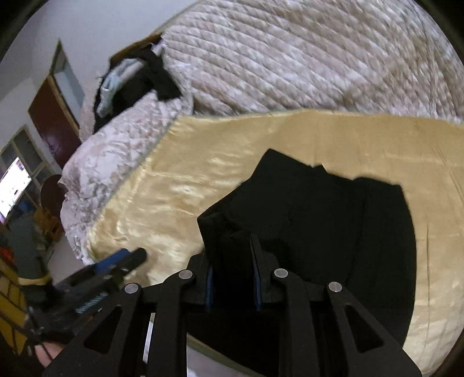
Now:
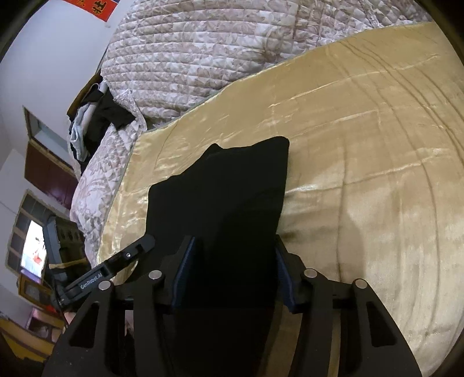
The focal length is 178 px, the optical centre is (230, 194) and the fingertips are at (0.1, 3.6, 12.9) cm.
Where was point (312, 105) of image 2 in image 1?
[401, 169]
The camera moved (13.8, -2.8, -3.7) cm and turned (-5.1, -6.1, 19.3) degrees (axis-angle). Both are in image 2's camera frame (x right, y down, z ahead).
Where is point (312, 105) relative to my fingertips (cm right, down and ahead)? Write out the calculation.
Same point in image 1: (401, 169)
Lens distortion: too large to triangulate
Depth by eye ≈ 17.0 cm
Right of the camera ≈ 9.3 cm
Down from the camera ≈ -10.1 cm
From the fingertips = (right, down, depth) - fingertips = (9.3, -10.1, 17.0) - (0.1, 3.6, 12.9) = (9.2, -13.7, 4.1) cm
Is that point where the fingertips would close? no
